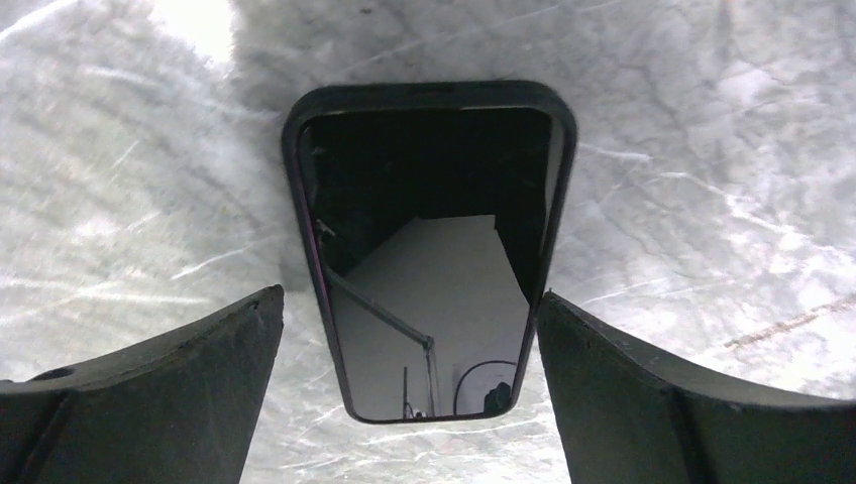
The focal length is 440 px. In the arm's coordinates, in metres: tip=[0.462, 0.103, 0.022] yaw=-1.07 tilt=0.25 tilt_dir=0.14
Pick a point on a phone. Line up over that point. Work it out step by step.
Phone: at (429, 163)
Going straight down, the gripper lands at: (409, 295)
Offset right in the image ≈ 0.006 m
Offset up in the image ≈ 0.051 m
Image right, in the arm's axes = (cos(yaw), sin(yaw)) = (cos(-1.07), sin(-1.07)) = (0.480, -0.877)
Image up, in the arm's axes = (-sin(yaw), cos(yaw)) = (0.877, 0.480)
Move = offset right × image right + offset up × image up = 0.006 × (0.480, -0.877) + 0.051 × (0.877, 0.480) = (0.048, 0.019) m
Target = tip + move = (0.462, 0.103) + (0.048, 0.019) = (0.510, 0.122) m
Distance to move = √(0.048² + 0.019²) = 0.052 m
Lined up before the move (within 0.02 m)? 0.052 ≥ 0.02, so no
